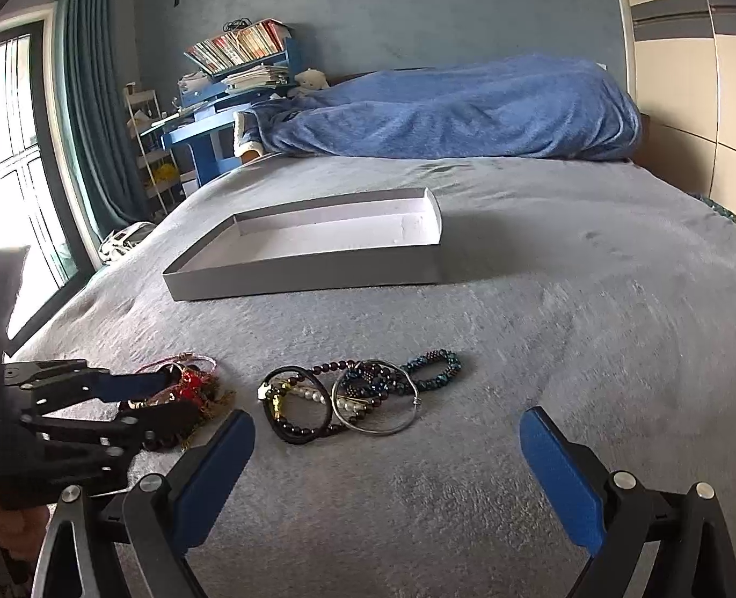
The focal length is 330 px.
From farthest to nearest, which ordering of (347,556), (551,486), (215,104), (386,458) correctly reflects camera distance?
1. (215,104)
2. (386,458)
3. (347,556)
4. (551,486)

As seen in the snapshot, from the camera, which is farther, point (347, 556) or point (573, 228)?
point (573, 228)

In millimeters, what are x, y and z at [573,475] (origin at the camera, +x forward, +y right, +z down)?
(65, 53, 45)

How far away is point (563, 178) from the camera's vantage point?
1.923 ft

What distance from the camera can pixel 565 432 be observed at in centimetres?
14.0

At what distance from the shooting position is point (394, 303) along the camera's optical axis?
0.881 feet

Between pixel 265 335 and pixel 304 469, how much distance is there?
130 millimetres

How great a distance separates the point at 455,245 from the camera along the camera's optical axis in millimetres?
349

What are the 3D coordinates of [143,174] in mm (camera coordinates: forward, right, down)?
(1745, -1521, -866)

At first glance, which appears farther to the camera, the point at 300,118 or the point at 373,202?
the point at 300,118

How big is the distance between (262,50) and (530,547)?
2027 millimetres

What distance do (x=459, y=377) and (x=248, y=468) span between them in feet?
0.440

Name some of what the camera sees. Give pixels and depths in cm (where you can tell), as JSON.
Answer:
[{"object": "empty grey box", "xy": [313, 249]}, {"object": "blue blanket", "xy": [453, 110], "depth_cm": 89.5}, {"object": "grey bedspread", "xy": [549, 346], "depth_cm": 19.9}]

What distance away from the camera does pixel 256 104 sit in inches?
42.38

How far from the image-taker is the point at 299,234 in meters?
0.434

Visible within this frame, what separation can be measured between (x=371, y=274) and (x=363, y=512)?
0.196m

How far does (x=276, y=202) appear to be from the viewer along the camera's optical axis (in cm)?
61.2

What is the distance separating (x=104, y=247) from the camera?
138.6cm
